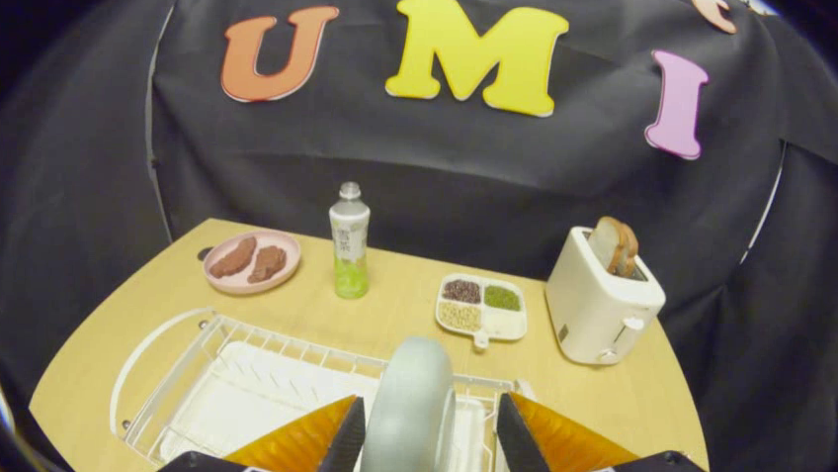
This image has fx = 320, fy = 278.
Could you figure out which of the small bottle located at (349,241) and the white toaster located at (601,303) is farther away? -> small bottle
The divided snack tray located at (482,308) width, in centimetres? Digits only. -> 17.2
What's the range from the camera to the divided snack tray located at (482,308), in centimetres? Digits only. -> 57.4
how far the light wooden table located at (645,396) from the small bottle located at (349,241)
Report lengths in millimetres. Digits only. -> 600
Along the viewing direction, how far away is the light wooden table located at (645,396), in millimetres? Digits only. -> 438
